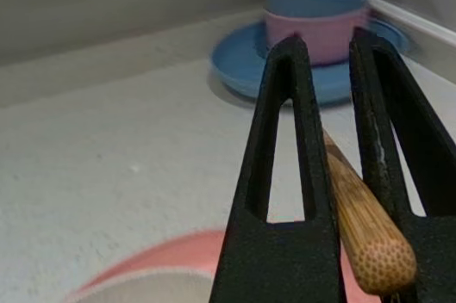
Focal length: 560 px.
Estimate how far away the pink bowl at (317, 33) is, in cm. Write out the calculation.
Real size ≈ 4.3 cm
Opposite edges: (316, 17), (319, 63)
Apparent size = sqrt((319 - 316)^2 + (63 - 17)^2) = 46 px
Depth = focal length * real size / apparent size = 560 * 4.3 / 46 = 52.3 cm
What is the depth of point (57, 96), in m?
0.559
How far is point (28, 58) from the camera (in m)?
0.558
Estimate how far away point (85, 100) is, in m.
0.547
